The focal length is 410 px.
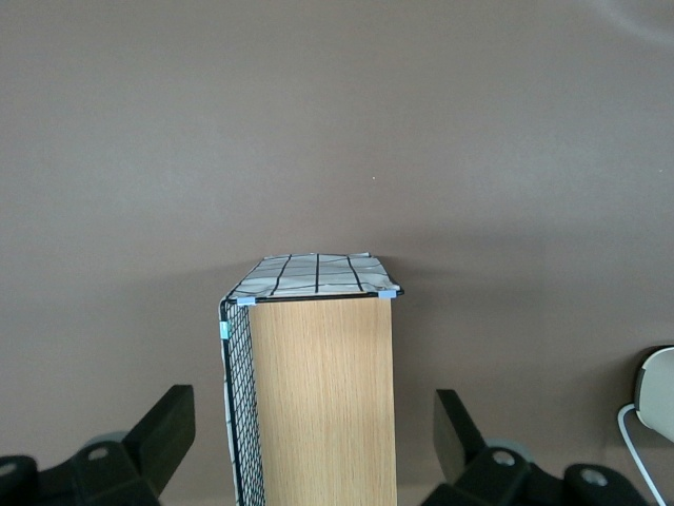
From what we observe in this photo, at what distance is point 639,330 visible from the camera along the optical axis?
0.58 metres

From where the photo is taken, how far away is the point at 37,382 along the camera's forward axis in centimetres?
57.6

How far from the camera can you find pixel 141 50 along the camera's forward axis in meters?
0.53

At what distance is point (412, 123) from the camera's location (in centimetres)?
54.6

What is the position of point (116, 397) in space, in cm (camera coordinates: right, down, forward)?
(-31.9, 19.9, 58.0)

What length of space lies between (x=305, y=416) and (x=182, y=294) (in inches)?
11.19

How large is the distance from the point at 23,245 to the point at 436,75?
1.987 ft

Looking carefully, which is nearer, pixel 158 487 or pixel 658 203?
pixel 158 487

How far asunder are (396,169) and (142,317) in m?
0.41

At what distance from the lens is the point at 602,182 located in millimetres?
561

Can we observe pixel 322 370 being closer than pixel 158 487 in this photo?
No

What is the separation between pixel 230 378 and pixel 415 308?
31.6 cm

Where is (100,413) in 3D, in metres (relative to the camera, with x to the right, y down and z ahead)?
(-0.344, 0.223, 0.583)

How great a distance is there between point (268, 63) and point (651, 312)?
2.089ft

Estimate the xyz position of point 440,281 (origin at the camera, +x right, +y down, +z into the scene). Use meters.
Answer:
(0.141, 0.033, 0.573)

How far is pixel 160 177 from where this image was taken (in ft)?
1.80

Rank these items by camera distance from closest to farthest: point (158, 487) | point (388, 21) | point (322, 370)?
point (158, 487), point (322, 370), point (388, 21)

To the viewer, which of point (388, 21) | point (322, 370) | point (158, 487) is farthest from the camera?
point (388, 21)

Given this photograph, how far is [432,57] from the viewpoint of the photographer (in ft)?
1.76

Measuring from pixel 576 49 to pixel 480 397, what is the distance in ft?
1.63

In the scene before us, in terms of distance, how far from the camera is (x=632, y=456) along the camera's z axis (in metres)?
0.60

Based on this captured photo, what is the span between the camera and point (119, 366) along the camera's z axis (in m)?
0.58
